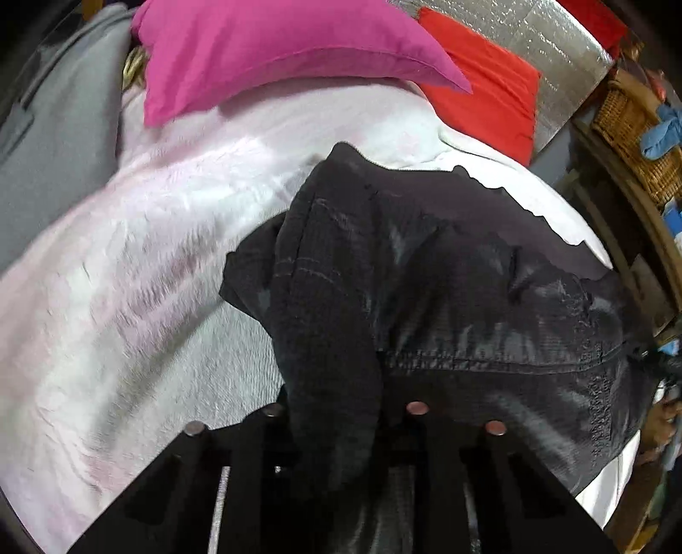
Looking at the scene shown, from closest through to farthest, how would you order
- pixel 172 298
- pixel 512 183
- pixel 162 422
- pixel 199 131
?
pixel 162 422
pixel 172 298
pixel 199 131
pixel 512 183

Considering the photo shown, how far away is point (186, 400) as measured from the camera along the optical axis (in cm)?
12.1

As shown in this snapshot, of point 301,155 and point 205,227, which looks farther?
point 301,155

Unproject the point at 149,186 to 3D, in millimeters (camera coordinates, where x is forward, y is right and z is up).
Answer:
(189, -185, 102)

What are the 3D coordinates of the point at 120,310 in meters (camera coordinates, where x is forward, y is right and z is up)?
(0.130, -0.148, -0.013)

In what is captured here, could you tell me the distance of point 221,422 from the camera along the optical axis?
0.121m

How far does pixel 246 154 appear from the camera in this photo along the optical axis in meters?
0.239

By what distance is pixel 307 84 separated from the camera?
0.236m

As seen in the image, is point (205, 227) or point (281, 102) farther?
point (281, 102)

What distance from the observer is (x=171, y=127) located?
218 millimetres

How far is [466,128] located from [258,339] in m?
0.590

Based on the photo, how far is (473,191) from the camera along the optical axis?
0.758 feet

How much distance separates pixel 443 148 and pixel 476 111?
10.19 inches

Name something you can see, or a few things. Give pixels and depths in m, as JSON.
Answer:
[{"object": "white textured bed", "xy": [128, 298], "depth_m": 0.134}]

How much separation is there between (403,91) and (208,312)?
37.9cm

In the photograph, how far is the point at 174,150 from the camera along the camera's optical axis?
0.707 feet

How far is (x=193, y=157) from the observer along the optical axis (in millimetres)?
223

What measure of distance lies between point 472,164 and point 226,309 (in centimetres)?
41.8
